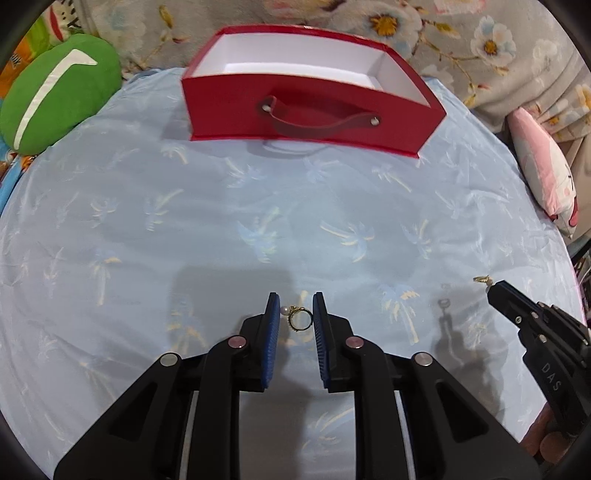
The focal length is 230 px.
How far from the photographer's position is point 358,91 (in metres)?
0.20

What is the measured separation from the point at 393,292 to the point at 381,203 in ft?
0.33

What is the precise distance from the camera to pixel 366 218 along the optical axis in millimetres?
217

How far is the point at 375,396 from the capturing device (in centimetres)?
5.1

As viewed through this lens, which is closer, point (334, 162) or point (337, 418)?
point (337, 418)

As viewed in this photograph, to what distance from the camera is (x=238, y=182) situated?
0.720 feet

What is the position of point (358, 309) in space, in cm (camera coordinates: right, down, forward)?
(4.9, 5.5, 16.7)

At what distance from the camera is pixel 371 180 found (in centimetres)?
24.8

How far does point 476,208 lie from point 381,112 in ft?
0.67

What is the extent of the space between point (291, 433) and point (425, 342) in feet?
0.42

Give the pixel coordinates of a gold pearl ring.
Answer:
(298,317)

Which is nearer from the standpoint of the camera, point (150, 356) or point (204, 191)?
point (150, 356)

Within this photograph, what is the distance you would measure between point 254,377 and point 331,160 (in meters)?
0.24

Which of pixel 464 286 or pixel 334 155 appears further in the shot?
pixel 334 155

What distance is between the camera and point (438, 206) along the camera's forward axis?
245 mm

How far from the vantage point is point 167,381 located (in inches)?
2.07

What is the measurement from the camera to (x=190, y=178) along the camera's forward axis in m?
0.22

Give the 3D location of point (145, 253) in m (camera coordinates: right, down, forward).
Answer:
(-0.130, 0.012, 0.167)

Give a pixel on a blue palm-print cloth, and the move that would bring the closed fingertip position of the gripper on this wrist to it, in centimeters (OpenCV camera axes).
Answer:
(184,221), offset (-10.0, -5.2, 5.8)

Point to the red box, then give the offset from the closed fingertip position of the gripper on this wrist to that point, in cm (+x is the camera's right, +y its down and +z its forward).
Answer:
(295, 110), offset (0.0, -18.2, 9.8)
